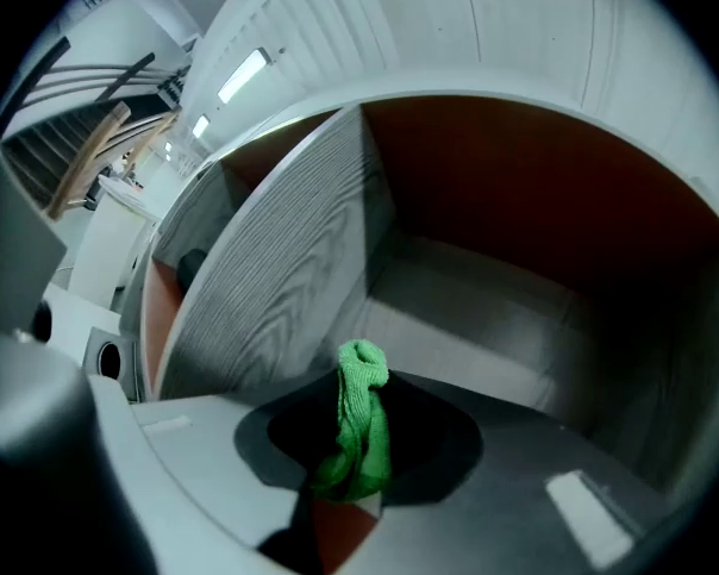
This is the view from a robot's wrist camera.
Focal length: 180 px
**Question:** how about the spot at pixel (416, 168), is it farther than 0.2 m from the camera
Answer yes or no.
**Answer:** no

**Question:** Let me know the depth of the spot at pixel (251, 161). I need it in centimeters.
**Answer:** 19.8 cm

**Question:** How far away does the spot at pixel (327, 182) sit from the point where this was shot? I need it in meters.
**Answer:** 0.091 m

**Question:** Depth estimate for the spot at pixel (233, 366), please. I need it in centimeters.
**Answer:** 8.0 cm

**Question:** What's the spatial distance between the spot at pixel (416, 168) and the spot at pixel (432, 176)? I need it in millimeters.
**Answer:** 13 mm

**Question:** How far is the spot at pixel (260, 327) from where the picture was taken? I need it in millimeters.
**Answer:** 89 mm

